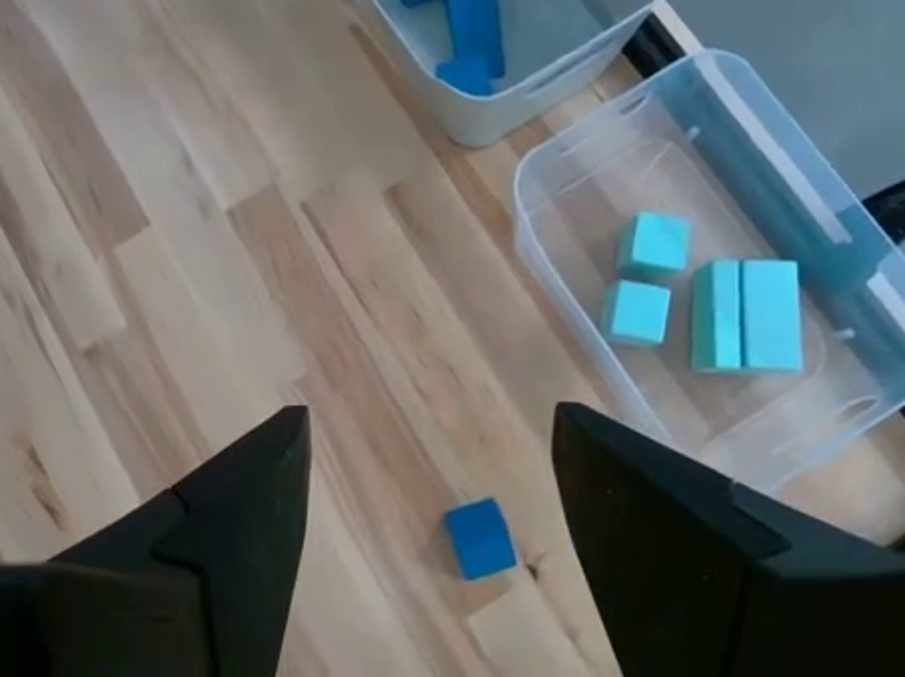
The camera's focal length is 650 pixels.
With the camera turned upside down around its lens axis, which side of the teal bar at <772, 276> would the blue block at <474, 520> be on, right or left? -> Right
Dragging a cursor across the photo from the right edge to the left edge, which would it pass first, the teal bar or the blue block at <474, 520>? -> The teal bar
Trimming the image upward from its lower edge, which of the blue block at <474, 520> or the small blue cube at <656, 238> is the last to be trimmed off? -> The small blue cube
